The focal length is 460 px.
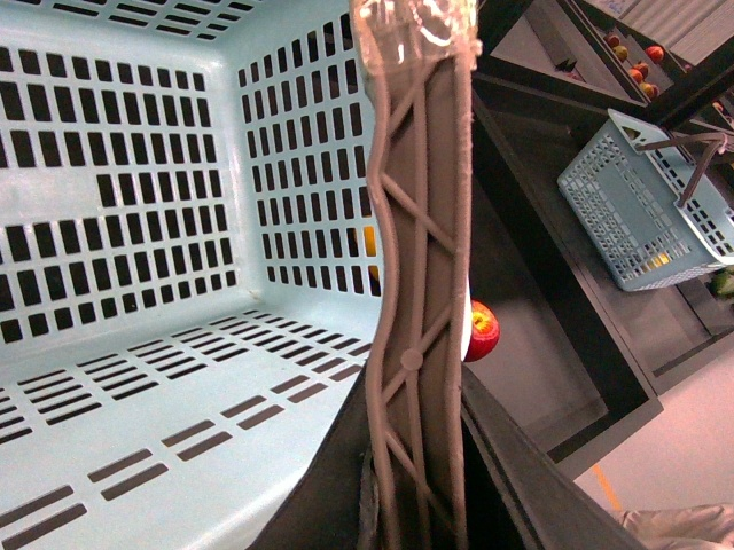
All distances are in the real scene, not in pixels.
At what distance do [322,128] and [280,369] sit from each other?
6.32 inches

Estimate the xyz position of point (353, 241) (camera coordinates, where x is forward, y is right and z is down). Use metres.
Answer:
(0.311, -0.009, -0.027)

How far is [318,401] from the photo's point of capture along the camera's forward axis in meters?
0.235

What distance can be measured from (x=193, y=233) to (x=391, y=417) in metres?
0.318

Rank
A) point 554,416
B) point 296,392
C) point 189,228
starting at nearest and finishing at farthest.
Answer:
point 296,392, point 189,228, point 554,416

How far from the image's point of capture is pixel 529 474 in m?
0.064

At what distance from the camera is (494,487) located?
64 millimetres

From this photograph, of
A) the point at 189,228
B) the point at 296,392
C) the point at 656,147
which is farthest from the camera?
the point at 656,147

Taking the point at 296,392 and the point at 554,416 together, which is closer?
the point at 296,392

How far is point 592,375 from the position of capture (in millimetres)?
742

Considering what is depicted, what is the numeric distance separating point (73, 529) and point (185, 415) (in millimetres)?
76

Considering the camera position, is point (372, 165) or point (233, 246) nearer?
point (372, 165)

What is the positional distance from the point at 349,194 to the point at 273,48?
0.380ft

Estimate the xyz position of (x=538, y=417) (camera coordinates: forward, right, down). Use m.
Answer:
(0.640, 0.241, 0.192)

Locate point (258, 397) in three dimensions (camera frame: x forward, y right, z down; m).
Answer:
(0.247, -0.058, 0.063)

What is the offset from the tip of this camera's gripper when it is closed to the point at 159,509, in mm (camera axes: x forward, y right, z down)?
(68, -87, 67)

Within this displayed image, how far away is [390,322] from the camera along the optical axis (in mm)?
71

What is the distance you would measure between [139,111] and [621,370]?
0.729m

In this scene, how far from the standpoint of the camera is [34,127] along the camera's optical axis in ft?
0.911

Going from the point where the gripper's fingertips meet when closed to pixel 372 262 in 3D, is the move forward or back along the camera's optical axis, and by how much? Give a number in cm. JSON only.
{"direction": "forward", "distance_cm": 20.1}

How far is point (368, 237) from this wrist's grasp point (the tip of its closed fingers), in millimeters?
205

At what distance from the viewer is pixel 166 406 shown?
0.246 meters

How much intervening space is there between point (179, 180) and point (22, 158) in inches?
3.75

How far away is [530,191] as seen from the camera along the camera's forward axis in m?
0.828

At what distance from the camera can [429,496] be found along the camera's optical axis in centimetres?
6.9

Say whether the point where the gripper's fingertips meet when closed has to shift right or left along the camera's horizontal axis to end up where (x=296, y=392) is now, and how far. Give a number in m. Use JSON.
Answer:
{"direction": "left", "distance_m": 0.048}

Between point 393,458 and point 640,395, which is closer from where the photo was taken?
point 393,458
